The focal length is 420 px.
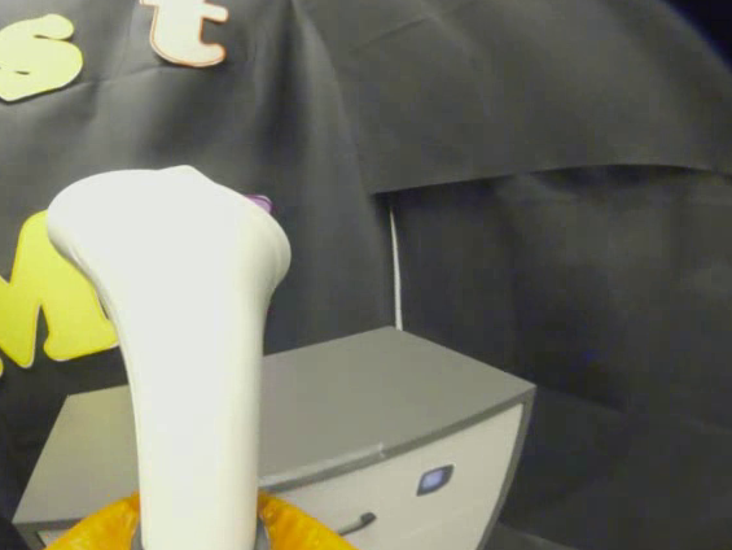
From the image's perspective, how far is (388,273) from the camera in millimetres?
941

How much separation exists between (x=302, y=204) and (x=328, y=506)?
26.09 inches

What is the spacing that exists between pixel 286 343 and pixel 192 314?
78.0 centimetres

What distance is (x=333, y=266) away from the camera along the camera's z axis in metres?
0.888

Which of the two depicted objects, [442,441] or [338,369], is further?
[338,369]

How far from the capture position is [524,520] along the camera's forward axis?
77.5 cm

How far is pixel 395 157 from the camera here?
0.836 m

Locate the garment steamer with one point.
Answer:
(185, 374)

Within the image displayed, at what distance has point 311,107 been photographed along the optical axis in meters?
0.843

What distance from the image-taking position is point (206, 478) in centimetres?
8.7

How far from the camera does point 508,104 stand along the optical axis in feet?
2.087

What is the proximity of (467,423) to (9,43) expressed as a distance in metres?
0.980

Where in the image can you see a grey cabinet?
(400, 426)

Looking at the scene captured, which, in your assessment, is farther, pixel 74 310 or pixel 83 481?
pixel 74 310

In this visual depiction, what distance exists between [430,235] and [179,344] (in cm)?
80.2

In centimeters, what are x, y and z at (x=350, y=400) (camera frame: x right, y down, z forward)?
(-1.2, 15.6, 45.5)

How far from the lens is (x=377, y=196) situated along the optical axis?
35.91 inches

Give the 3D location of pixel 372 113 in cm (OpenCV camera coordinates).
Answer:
(4.1, -38.0, 83.5)

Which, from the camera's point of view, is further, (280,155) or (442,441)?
(280,155)
